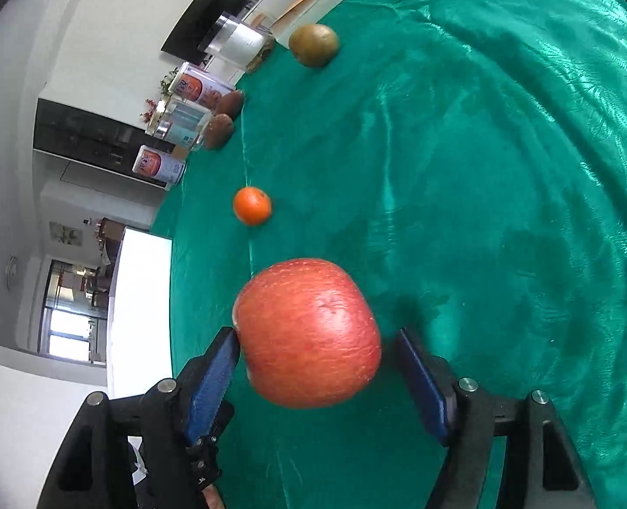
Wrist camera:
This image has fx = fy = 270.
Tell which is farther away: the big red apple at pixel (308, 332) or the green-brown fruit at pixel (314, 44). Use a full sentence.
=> Of the big red apple at pixel (308, 332) and the green-brown fruit at pixel (314, 44), the camera is farther from the green-brown fruit.
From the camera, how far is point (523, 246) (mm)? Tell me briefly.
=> The depth of point (523, 246) is 86 millimeters.
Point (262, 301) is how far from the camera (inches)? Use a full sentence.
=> The estimated depth of point (262, 301) from the camera is 3.4 inches.
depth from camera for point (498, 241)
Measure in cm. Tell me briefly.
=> Point (498, 241) sits 9.5 centimeters from the camera.
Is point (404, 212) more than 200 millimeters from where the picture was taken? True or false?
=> false
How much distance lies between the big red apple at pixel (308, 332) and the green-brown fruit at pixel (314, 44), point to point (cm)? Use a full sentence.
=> The big red apple at pixel (308, 332) and the green-brown fruit at pixel (314, 44) are 25.8 centimeters apart.
